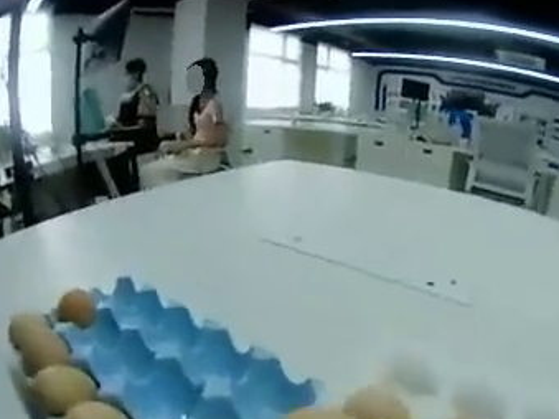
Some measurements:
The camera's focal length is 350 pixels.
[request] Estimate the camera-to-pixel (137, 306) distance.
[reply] Approx. 0.9 ft.
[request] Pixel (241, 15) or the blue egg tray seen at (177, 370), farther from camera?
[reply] Pixel (241, 15).
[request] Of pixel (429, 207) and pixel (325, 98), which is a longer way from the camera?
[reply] Pixel (325, 98).
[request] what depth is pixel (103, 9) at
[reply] Approx. 12.1 ft.
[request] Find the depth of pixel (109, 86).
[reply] Approx. 13.0 ft.
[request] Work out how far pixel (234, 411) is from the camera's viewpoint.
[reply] Approx. 0.6 ft.
